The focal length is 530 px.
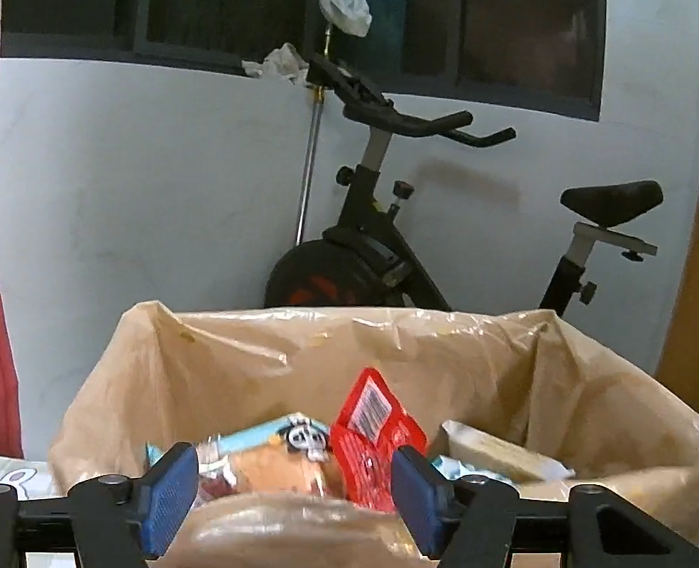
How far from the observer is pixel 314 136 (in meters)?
1.74

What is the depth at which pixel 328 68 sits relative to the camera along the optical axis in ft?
4.21

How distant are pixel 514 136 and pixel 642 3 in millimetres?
554

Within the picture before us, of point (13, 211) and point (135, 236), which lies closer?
point (13, 211)

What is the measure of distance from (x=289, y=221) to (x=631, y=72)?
45.62 inches

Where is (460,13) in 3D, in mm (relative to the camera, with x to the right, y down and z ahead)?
(377, -878, 1538)

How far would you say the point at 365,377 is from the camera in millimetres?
279

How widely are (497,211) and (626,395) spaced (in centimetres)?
124.0

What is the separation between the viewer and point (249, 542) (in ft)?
0.43

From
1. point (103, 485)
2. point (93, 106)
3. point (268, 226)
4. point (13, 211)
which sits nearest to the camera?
point (103, 485)

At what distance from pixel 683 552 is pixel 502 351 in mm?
308

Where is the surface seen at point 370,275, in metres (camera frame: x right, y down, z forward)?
(0.055, -0.021, 1.378)

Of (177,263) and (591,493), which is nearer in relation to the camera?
(591,493)

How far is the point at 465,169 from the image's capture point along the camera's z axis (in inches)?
59.07

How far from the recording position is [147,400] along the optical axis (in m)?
0.27

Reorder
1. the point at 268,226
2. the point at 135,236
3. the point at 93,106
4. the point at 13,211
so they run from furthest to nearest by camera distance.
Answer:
1. the point at 268,226
2. the point at 135,236
3. the point at 93,106
4. the point at 13,211

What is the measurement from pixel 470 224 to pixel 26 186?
117.1 centimetres

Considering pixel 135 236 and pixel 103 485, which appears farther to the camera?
pixel 135 236

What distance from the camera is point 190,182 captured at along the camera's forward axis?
4.455ft

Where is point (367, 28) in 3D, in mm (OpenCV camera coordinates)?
(79, -865, 1644)

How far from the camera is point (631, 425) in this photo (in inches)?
10.61

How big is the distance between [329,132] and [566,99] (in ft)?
2.57

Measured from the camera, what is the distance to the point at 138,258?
1256 millimetres
